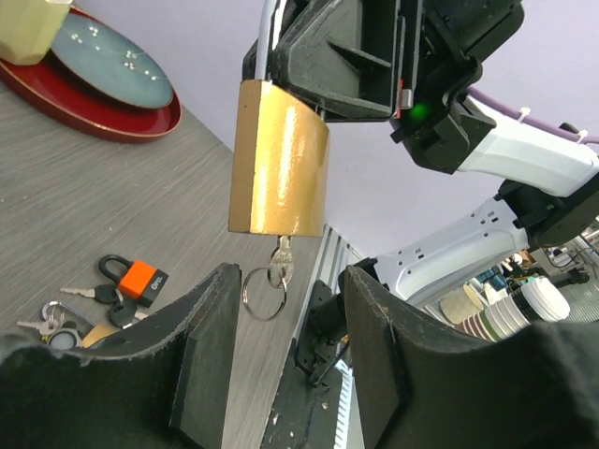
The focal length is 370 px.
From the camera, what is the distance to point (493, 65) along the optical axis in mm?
636

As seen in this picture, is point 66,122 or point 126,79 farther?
point 126,79

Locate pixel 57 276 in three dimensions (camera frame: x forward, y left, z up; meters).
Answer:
(0.365, 0.244, -0.050)

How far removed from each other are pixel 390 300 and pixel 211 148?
675mm

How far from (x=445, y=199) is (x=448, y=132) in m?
0.54

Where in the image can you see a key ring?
(266, 291)

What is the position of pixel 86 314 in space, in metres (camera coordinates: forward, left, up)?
(0.362, 0.213, -0.088)

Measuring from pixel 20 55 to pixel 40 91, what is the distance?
0.05 m

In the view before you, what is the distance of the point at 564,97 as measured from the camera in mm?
642

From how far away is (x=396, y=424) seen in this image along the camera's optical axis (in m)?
0.07

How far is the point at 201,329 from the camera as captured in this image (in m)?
0.09

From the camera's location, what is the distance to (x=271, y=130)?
0.396ft

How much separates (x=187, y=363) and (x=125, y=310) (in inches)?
13.87

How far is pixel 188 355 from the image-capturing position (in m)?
0.08

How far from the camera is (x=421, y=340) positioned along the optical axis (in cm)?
7.0

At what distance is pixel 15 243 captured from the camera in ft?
1.17

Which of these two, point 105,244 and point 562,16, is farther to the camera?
point 562,16

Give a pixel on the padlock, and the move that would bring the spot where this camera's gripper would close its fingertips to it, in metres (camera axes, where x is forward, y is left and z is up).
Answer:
(279, 160), offset (-0.025, 0.004, 0.041)

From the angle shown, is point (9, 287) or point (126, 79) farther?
point (126, 79)
